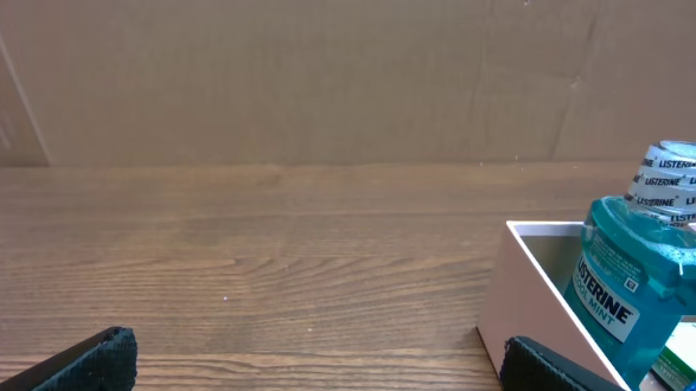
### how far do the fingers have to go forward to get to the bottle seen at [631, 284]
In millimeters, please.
About 94 mm

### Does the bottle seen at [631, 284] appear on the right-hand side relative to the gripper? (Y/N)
Y

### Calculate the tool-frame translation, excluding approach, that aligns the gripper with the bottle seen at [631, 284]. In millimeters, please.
167 mm right, 50 mm down

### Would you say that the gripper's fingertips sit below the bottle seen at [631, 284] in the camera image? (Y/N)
Y

